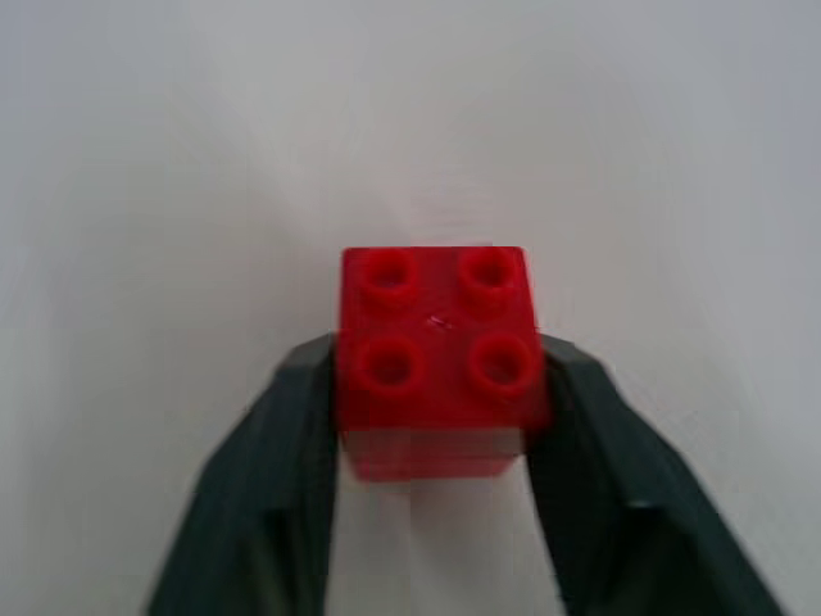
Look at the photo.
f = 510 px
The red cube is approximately 3.1 cm in width.
